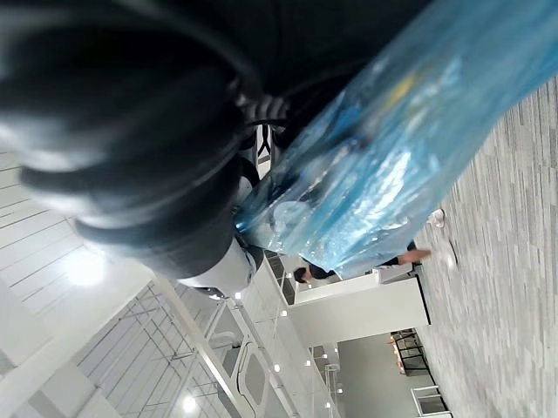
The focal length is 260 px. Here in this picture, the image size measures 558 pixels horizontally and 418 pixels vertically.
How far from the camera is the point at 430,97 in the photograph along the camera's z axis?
0.269ft

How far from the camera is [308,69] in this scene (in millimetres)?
63

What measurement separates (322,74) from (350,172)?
0.04 m

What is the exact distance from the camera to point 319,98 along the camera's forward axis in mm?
66

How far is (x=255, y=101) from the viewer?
0.06 m

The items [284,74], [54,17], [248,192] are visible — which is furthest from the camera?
[248,192]

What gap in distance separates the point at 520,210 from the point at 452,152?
1844 mm

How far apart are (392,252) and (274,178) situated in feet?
0.21

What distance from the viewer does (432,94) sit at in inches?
3.21

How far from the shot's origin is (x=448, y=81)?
0.08 meters

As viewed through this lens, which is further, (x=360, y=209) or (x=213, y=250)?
(x=360, y=209)

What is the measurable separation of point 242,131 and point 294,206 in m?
0.05

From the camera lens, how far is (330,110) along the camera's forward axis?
76mm

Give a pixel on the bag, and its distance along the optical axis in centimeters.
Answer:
[392, 158], 9.2 centimeters

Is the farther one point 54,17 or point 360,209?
point 360,209

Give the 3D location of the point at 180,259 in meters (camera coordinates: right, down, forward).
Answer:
(-0.023, 0.010, 0.066)

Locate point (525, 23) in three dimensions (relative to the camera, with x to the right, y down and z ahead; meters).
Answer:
(0.073, -0.056, 0.071)

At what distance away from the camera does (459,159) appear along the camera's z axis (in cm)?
9.4
